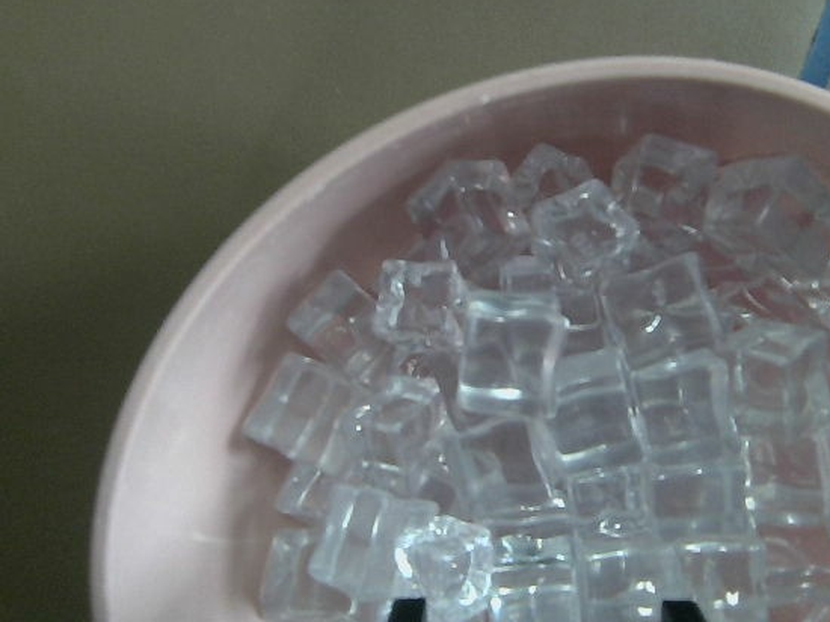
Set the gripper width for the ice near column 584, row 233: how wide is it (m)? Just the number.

0.023

